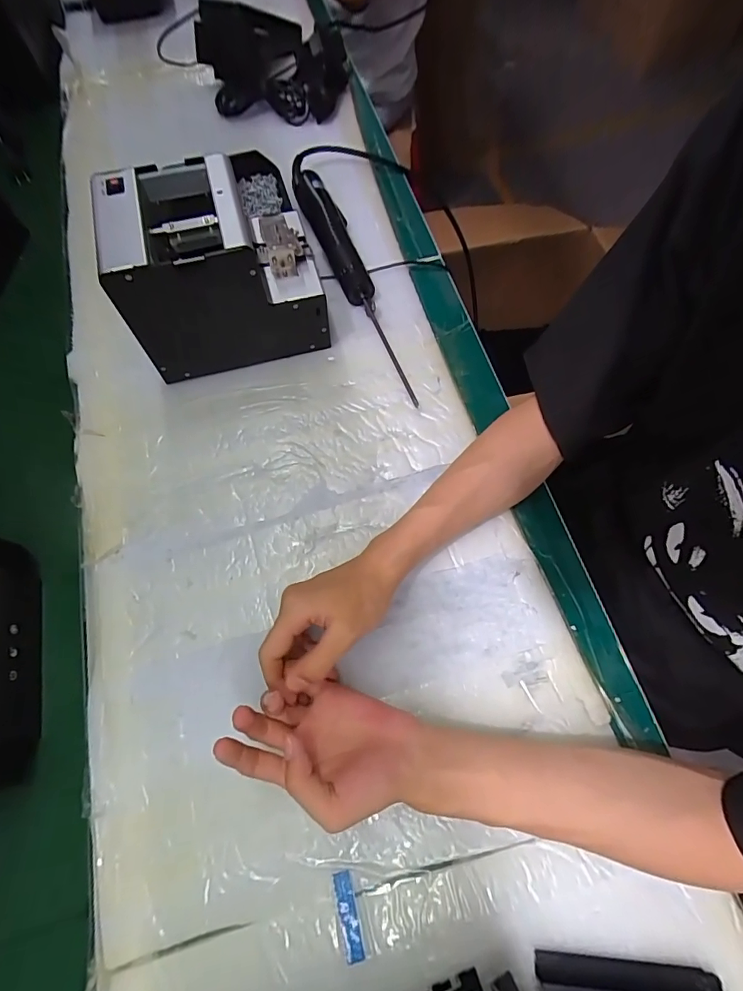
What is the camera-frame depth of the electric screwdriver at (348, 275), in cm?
52.3
